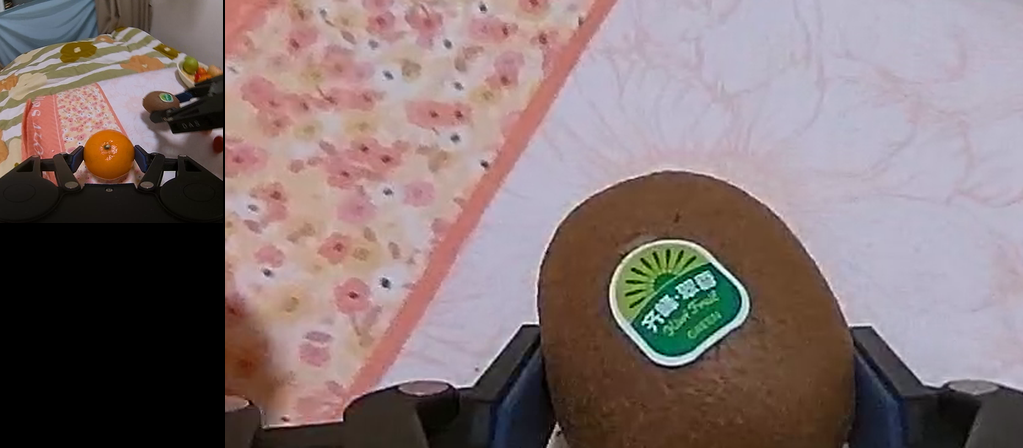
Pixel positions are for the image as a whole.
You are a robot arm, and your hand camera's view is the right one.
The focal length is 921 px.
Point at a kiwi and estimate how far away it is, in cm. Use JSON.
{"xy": [696, 342], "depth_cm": 11.7}
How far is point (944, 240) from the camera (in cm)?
21.0
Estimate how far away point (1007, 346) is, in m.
0.19
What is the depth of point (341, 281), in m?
0.21
